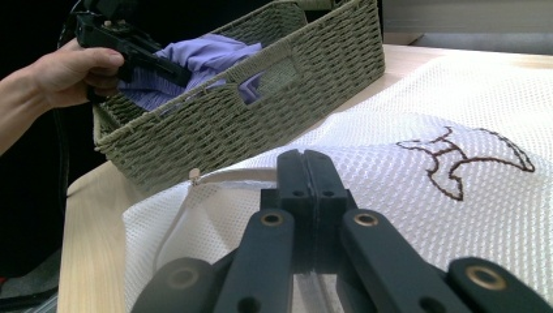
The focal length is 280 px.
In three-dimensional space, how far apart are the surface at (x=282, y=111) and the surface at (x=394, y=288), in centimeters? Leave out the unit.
31.4
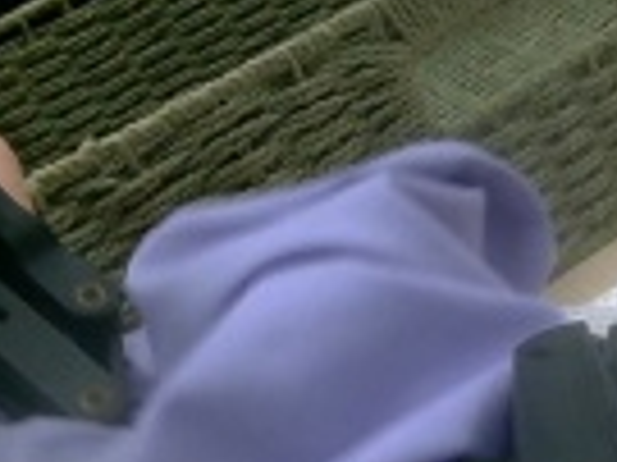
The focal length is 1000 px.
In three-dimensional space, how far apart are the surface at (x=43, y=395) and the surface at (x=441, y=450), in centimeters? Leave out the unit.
8.9
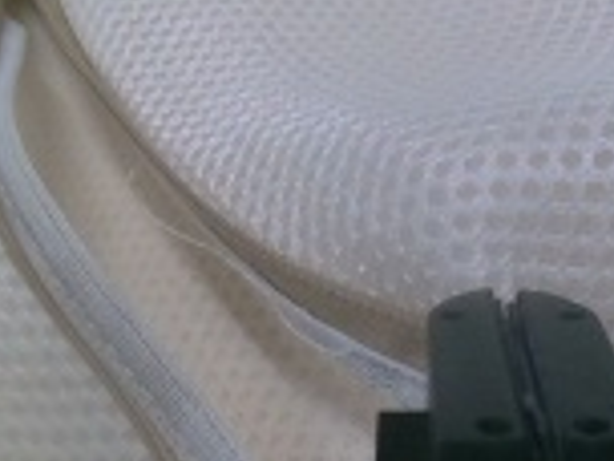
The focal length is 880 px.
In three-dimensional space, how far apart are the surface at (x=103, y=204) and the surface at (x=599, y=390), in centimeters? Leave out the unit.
11.2
